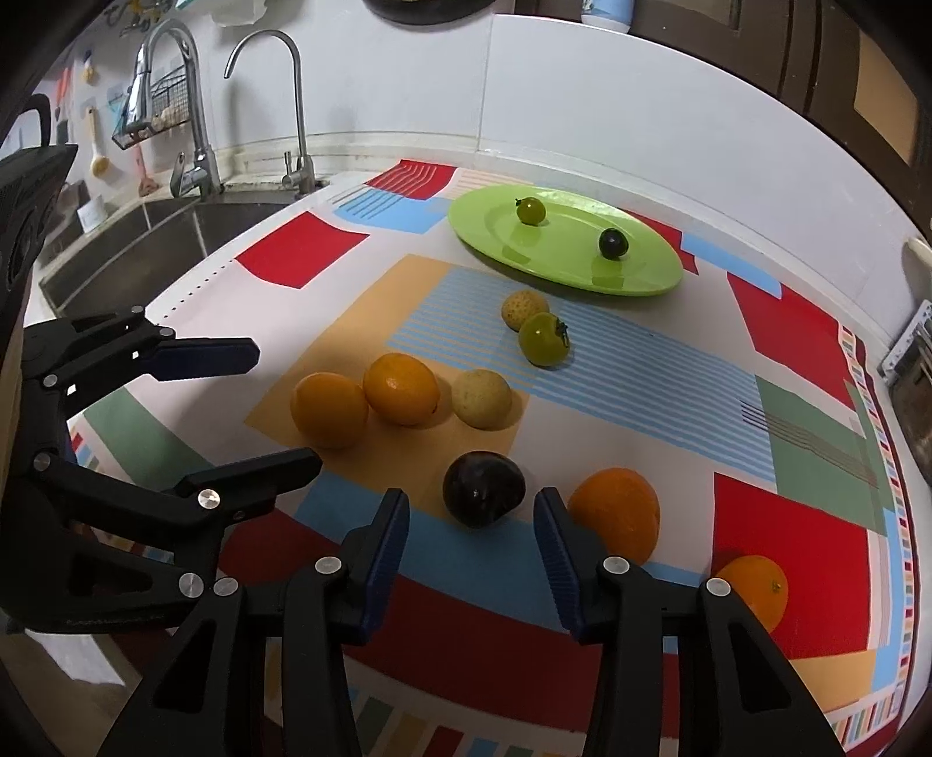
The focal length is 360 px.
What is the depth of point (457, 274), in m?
0.25
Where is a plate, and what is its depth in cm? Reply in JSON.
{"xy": [558, 251], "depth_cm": 28.4}
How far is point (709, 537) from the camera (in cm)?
13.7
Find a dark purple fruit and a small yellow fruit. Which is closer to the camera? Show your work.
Dark purple fruit: at (483, 484), depth ≈ 12.3 cm
Small yellow fruit: at (525, 303), depth ≈ 19.9 cm
Compare the depths: 12.3 < 19.9
Closer to the camera: dark purple fruit
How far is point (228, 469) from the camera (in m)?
0.09
